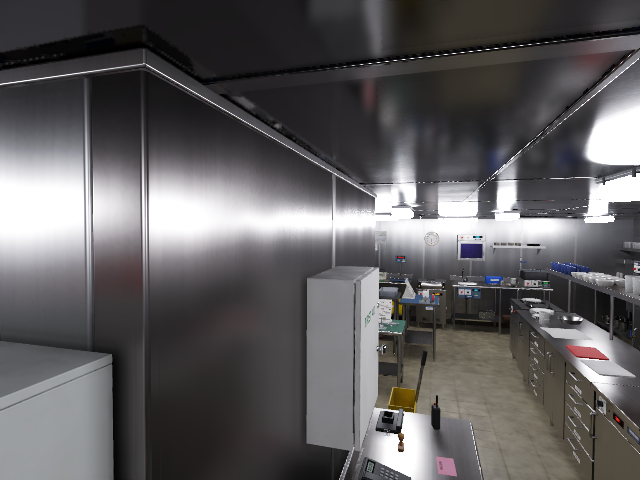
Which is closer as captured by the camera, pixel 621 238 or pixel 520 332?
pixel 520 332

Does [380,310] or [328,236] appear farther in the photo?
[380,310]

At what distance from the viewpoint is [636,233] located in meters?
6.80

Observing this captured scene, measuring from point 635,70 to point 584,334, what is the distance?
4.12 meters

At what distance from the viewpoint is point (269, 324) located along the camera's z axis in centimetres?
81.9

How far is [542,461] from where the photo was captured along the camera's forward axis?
3.19m

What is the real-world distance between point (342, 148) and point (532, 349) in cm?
411.1

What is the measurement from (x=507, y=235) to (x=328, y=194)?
7204 mm

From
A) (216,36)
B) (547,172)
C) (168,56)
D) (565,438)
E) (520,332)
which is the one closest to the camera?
(216,36)

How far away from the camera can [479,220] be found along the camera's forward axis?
7613 millimetres

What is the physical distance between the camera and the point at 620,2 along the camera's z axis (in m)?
0.36

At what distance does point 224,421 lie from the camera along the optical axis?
644mm

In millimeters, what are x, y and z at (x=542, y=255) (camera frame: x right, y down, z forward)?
(4289, 299, 7313)

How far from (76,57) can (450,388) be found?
5.01 meters

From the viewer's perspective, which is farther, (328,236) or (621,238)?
(621,238)

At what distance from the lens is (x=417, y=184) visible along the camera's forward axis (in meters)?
1.83

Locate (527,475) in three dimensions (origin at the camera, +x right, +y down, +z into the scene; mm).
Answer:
(1642, 1864, 3003)

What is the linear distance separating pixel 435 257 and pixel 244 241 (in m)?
7.61

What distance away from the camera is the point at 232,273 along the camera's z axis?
2.178 feet

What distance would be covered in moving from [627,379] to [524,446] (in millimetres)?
1197

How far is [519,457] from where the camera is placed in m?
3.24

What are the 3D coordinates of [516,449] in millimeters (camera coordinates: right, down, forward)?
(1739, 1854, 3358)

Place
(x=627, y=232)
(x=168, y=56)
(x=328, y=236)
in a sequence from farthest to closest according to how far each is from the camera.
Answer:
1. (x=627, y=232)
2. (x=328, y=236)
3. (x=168, y=56)
